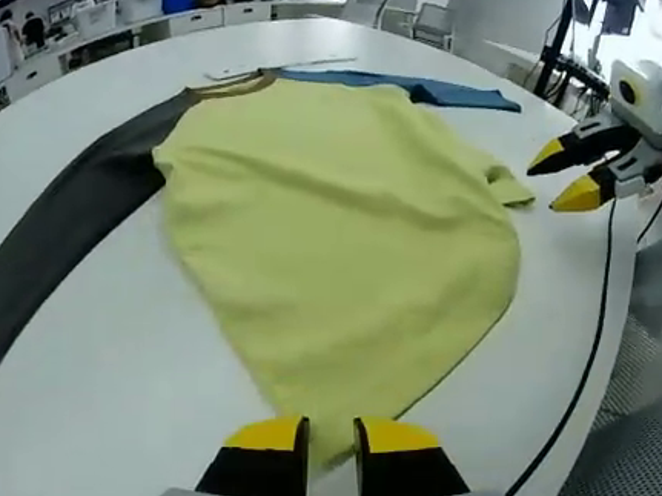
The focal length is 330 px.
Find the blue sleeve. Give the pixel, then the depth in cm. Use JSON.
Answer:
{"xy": [413, 88], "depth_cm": 40.8}

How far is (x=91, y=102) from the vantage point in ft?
1.28

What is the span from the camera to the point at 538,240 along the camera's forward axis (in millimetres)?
235

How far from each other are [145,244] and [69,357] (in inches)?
3.51

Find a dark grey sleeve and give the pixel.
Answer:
(23, 290)

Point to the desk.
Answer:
(56,413)

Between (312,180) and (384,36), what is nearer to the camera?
(312,180)

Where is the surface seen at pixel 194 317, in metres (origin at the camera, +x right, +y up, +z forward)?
(-0.073, -0.036, 0.158)

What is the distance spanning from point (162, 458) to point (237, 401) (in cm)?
4.6

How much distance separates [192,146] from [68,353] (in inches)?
8.08

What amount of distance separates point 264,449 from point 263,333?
8.0 centimetres

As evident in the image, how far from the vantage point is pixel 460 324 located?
0.17 m

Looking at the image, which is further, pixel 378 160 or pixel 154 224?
pixel 378 160

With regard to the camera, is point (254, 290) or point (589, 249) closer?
point (254, 290)

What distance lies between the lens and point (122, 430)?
0.11m

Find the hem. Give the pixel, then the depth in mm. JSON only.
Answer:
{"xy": [338, 406], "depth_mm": 132}

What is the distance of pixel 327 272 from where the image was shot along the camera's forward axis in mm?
184

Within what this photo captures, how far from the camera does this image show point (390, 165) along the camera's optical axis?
27.5cm

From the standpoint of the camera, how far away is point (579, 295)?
197mm

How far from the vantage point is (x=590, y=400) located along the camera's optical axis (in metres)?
0.14

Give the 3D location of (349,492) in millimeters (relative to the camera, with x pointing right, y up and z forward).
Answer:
(8, -101, 107)
